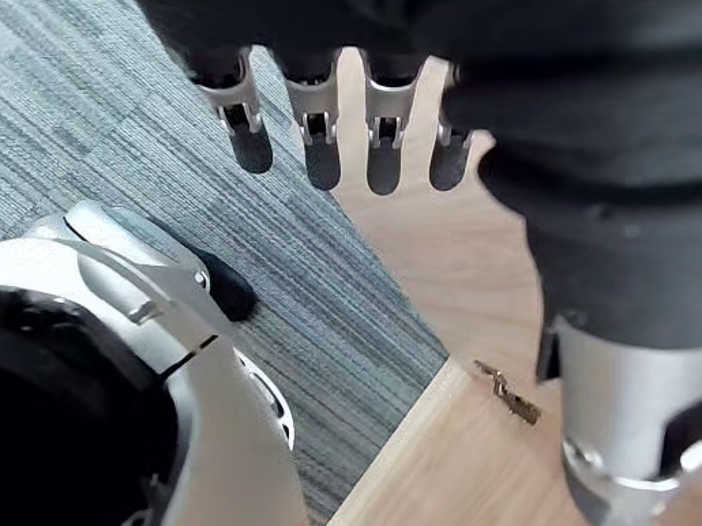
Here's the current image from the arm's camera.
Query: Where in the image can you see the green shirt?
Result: no green shirt in view
Query: Give the pixel coordinates of the carpet.
Result: 66,97
